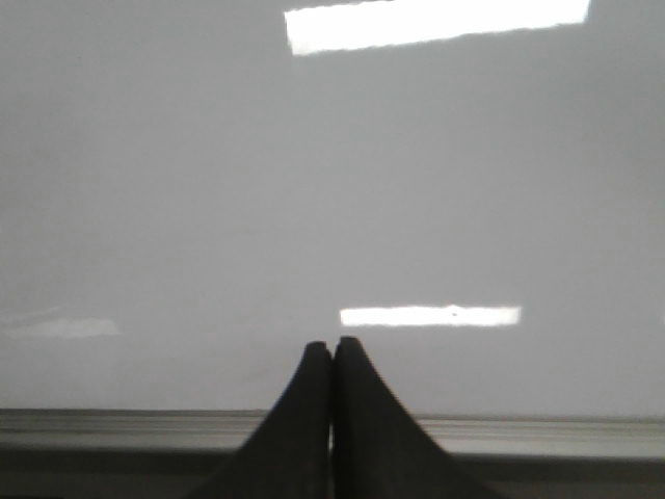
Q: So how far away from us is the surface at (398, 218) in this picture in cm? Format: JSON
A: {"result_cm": 26.2}
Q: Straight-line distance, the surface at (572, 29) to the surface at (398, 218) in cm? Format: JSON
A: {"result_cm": 13.3}
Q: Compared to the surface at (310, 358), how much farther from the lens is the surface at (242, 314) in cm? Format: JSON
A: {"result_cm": 16.0}
